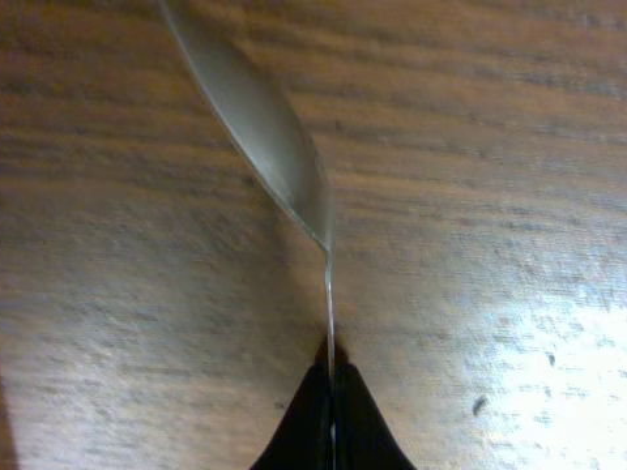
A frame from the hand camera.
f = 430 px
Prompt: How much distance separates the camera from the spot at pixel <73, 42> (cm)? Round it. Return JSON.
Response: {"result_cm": 7}

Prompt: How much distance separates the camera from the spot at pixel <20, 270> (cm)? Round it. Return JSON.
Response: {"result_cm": 9}

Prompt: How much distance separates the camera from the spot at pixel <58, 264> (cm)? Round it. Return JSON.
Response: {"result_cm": 9}

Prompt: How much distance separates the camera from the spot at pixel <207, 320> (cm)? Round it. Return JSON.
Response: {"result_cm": 9}

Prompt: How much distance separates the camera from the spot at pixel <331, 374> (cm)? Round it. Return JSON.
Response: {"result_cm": 9}

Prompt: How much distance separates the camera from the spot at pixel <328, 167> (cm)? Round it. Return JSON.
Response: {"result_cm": 8}

